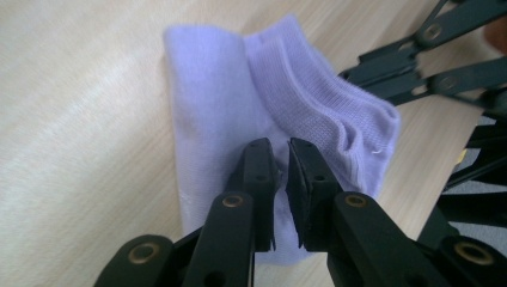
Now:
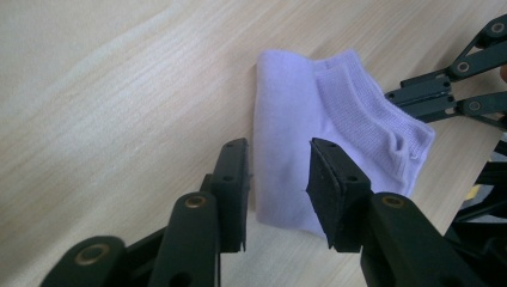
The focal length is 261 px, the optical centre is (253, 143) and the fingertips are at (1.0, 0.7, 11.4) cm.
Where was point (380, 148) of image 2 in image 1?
[330, 146]
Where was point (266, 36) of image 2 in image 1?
[175, 8]
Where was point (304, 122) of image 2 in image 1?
[241, 119]
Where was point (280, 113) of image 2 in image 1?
[202, 112]
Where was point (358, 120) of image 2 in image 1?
[300, 112]
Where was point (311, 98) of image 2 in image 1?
[244, 86]
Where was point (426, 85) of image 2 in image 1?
[387, 59]
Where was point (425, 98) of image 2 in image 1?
[386, 77]
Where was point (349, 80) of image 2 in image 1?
[286, 60]
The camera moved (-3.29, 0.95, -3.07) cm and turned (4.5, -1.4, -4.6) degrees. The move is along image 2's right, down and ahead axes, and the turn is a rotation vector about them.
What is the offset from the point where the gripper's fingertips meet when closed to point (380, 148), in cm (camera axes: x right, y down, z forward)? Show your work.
Match in image 1: (330, 146)
Lens distortion: small
Without the rotation = (330, 146) rotated by (-4.5, 1.4, 4.6) degrees = (336, 173)
Shift in x = 336 - 380 = -44 px
Pixels from centre = 336 - 253 = 83 px
Depth = (focal length · move right - pixels from centre · move ahead) / shift = (261 · (-3.29) - 83 · (-3.07)) / (-44) = (-858.69 - (-254.81)) / (-44) = -603.88 / (-44) = 13.7 cm
Right of the camera = (x - centre x) · depth / focal length = (380 - 253) · 13.7 / 261 = 6.7 cm
Down from the camera = (y - centre y) · depth / focal length = (148 - 143) · 13.7 / 261 = 0.3 cm
Offset = (right, down, depth) - fingertips = (6.7, 0.3, 13.7) - (1.0, 0.7, 11.4) = (5.7, -0.4, 2.3) cm
If I closed now, would that point be between the fingertips? no
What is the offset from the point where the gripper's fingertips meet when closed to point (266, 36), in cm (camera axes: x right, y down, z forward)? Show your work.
Match in image 1: (175, 8)
Lens distortion: small
Without the rotation = (175, 8) rotated by (-4.5, 1.4, 4.6) degrees = (194, 29)
Shift in x = 194 - 266 = -72 px
Pixels from centre = 194 - 253 = -59 px
Depth = (focal length · move right - pixels from centre · move ahead) / shift = (261 · (-3.29) - (-59) · (-3.07)) / (-72) = (-858.69 - 181.13) / (-72) = -1039.82 / (-72) = 14.4 cm
Right of the camera = (x - centre x) · depth / focal length = (266 - 253) · 14.4 / 261 = 0.7 cm
Down from the camera = (y - centre y) · depth / focal length = (36 - 143) · 14.4 / 261 = -5.9 cm
Offset = (right, down, depth) - fingertips = (0.7, -5.9, 14.4) - (1.0, 0.7, 11.4) = (-0.3, -6.6, 3.0) cm
If I closed now, would that point be between the fingertips? no
